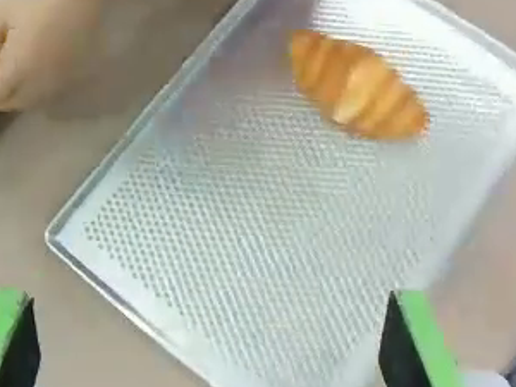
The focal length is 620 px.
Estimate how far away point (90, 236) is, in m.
0.560
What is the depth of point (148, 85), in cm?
60.5
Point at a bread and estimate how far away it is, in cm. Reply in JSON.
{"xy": [356, 90], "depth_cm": 52.5}
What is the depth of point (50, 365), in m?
0.526
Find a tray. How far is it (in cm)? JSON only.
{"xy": [253, 233], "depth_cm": 54.1}
